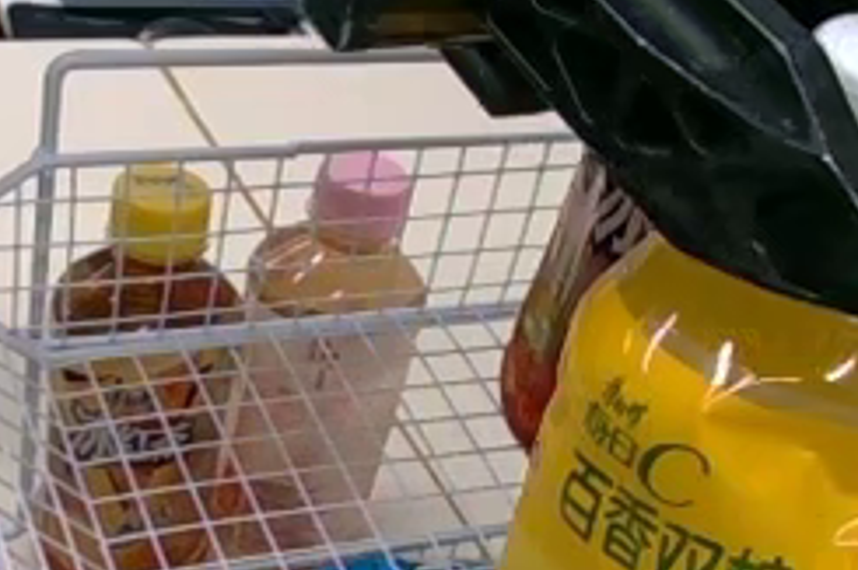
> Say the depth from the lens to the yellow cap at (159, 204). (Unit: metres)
0.40 metres
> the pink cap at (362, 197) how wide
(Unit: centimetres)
3 centimetres
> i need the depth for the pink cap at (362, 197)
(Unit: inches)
16 inches
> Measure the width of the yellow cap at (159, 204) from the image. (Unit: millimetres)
28 millimetres
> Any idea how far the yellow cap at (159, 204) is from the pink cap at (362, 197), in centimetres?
6 centimetres
